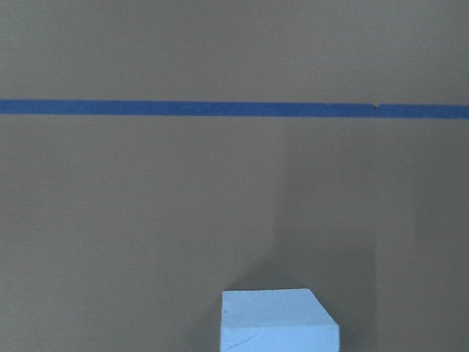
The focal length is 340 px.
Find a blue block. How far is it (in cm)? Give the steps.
Location: (266, 320)
Opposite edges: (221, 320), (333, 320)
Span in pixels = 333 − 221 = 112 px
Real span ≈ 6.0 cm
Distance from the camera = focal length × real span / span in pixels = 340 × 6.0 / 112 = 18.2 cm
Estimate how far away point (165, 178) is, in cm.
23.2
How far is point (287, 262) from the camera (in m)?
0.233
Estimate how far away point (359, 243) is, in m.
0.235
